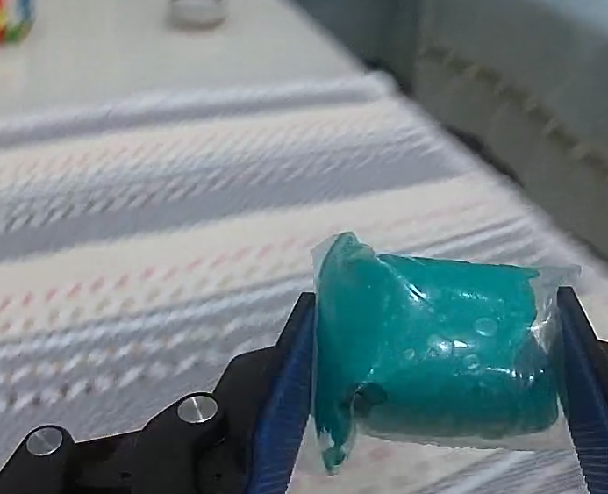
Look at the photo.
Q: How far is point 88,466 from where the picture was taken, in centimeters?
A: 7.7
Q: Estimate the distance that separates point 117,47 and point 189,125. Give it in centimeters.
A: 18.5
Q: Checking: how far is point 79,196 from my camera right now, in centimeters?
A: 31.5
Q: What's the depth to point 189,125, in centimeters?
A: 39.1
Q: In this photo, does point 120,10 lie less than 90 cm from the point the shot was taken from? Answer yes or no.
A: yes
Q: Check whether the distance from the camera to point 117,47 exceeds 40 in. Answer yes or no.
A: no
